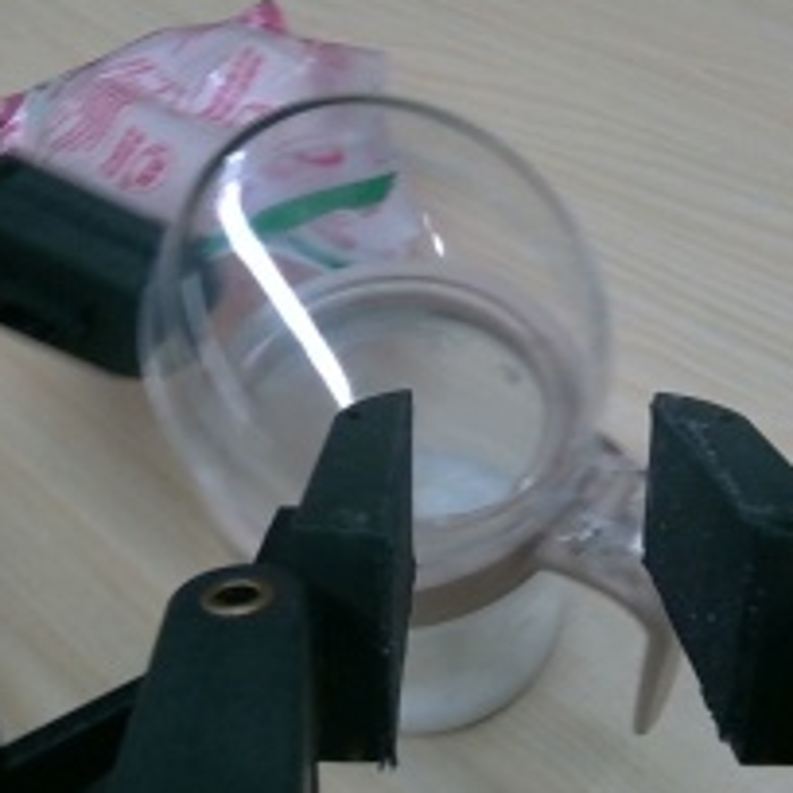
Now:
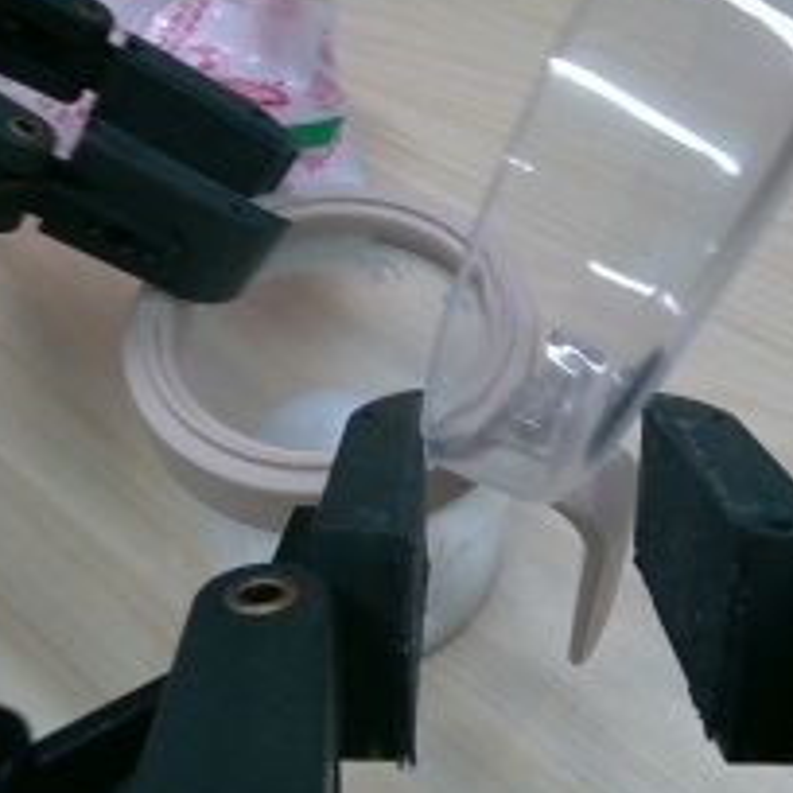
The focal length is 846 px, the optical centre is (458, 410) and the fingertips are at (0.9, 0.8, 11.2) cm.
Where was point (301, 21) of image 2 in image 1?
[353, 73]
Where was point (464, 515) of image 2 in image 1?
[521, 599]
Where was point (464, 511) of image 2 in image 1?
[521, 597]
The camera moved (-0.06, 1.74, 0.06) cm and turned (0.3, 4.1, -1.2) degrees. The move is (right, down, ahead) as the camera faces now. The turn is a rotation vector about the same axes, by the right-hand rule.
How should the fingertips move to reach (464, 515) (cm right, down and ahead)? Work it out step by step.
Match in image 1: (521, 599)
Lens distortion: small
Without the rotation = (521, 599) rotated by (-0.3, -4.1, 1.2) degrees = (456, 604)
Parallax in y = 604 − 515 = 89 px
Pixels from centre = 604 − 410 = 194 px
Depth = (focal length × move down − pixels from centre × move ahead) / parallax = (846 × 1.74 − 194 × 0.06) / 89 = (1472.04 − 11.64) / 89 = 1460.4 / 89 = 16.4 cm
Right of the camera = (x − centre x) × depth / focal length = (464 − 458) × 16.4 / 846 = 0.1 cm
Down from the camera = (y − centre y) × depth / focal length = (515 − 410) × 16.4 / 846 = 2.0 cm
From the fingertips = (right, down, depth) − fingertips = (0.1, 2.0, 16.4) − (0.9, 0.8, 11.2) = (-0.8, 1.2, 5.2) cm
If I closed now, would that point be between the fingertips? no
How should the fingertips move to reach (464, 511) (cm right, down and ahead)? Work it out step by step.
Match in image 1: (521, 597)
Lens distortion: small
Without the rotation = (521, 597) rotated by (-0.3, -4.1, 1.2) degrees = (456, 602)
Parallax in y = 602 − 511 = 91 px
Pixels from centre = 602 − 410 = 192 px
Depth = (focal length × move down − pixels from centre × move ahead) / parallax = (846 × 1.74 − 192 × 0.06) / 91 = (1472.04 − 11.52) / 91 = 1460.52 / 91 = 16.0 cm
Right of the camera = (x − centre x) × depth / focal length = (464 − 458) × 16.0 / 846 = 0.1 cm
Down from the camera = (y − centre y) × depth / focal length = (511 − 410) × 16.0 / 846 = 1.9 cm
From the fingertips = (right, down, depth) − fingertips = (0.1, 1.9, 16.0) − (0.9, 0.8, 11.2) = (-0.8, 1.1, 4.8) cm
If I closed now, would that point be between the fingertips? no
